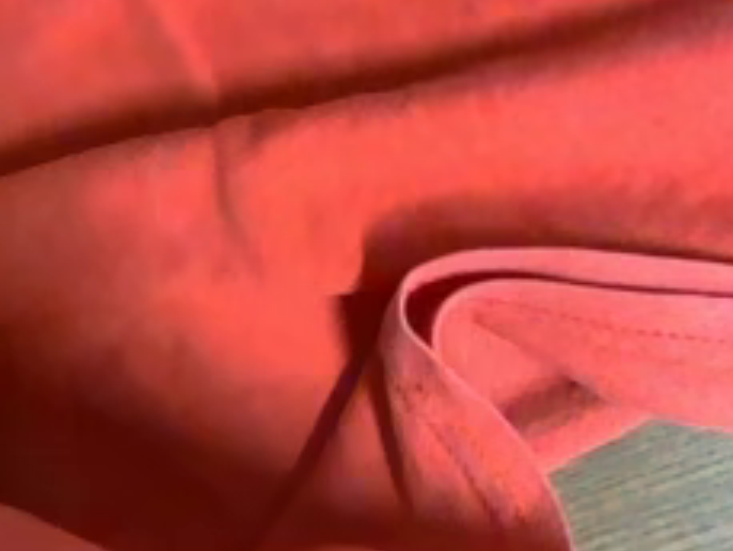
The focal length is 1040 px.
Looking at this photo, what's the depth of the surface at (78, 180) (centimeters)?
22.3 cm
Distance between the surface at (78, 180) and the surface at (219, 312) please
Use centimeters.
4.2 cm
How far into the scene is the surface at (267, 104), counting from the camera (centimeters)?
23.2 cm
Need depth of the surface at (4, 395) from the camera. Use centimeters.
24.4 cm
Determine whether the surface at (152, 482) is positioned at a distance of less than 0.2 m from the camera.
no
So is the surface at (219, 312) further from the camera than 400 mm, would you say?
no
